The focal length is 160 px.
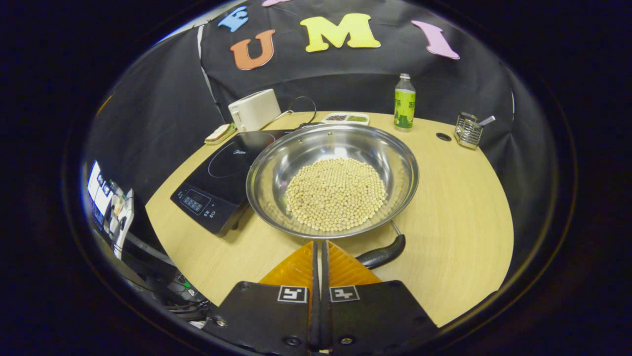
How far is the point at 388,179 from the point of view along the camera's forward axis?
0.273 m

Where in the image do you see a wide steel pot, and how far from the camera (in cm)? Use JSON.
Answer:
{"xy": [332, 180], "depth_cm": 30.6}

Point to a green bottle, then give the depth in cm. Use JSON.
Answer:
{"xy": [405, 104], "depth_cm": 35.7}

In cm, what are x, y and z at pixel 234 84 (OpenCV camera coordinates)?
(-51.4, -68.6, 70.2)

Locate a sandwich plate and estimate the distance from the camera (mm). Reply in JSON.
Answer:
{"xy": [219, 133], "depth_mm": 599}

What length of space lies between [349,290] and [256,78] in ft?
3.313

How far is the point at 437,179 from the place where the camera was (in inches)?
10.71

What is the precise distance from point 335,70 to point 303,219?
734 millimetres

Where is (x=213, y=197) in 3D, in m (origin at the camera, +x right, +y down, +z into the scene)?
(-0.219, 0.037, 0.280)

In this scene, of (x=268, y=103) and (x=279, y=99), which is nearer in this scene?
(x=268, y=103)

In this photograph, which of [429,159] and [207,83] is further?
[207,83]

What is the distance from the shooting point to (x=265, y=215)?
0.208 m

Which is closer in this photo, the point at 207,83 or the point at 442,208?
the point at 442,208

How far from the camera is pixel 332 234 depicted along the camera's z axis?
227 mm

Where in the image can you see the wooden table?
(459,212)

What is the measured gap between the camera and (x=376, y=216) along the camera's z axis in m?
0.231

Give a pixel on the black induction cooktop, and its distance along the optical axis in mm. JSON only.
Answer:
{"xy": [225, 175], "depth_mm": 329}

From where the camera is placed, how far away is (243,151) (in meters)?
0.393

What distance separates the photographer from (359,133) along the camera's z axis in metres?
0.318

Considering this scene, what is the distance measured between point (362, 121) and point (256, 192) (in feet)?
1.431

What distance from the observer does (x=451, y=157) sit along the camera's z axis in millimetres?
308

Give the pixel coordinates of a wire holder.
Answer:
(466, 130)

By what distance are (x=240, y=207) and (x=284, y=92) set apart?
2.483 feet
